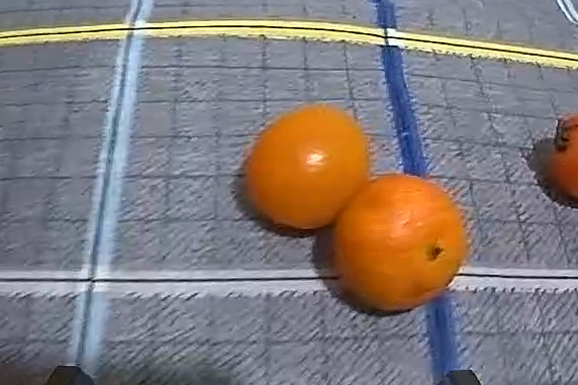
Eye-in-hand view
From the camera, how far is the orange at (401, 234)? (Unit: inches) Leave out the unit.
6.3

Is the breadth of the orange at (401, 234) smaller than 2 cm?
no

